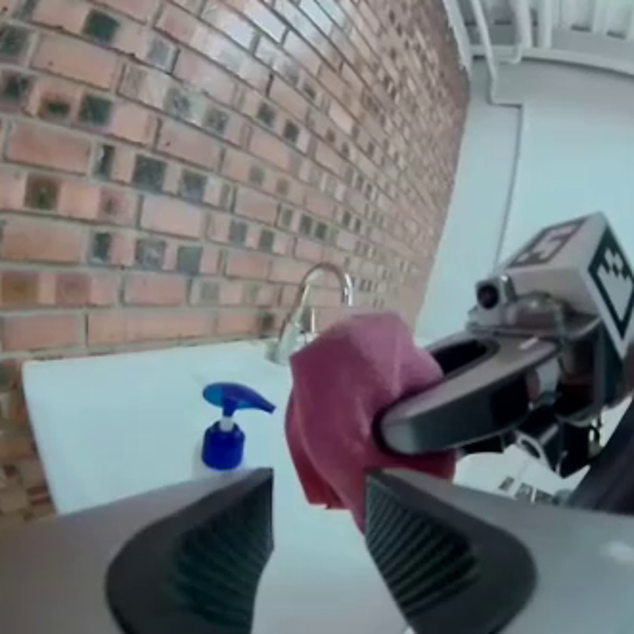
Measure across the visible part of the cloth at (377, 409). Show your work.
Real size ≈ 9.9 cm
Edges: (292, 460), (441, 371)
Apparent size = √((441 − 292)² + (460 − 371)²) = 174 px
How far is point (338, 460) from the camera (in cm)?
13.4
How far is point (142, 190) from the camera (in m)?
0.370
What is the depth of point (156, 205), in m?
0.396
